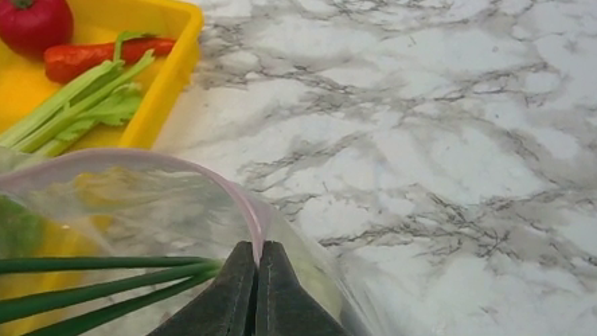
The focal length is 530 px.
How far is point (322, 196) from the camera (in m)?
0.500
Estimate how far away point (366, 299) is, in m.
0.454
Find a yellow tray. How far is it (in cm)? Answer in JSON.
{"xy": [6, 85], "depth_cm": 58.4}
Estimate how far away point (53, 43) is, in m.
0.563
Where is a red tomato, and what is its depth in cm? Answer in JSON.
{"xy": [32, 18], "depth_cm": 54.5}
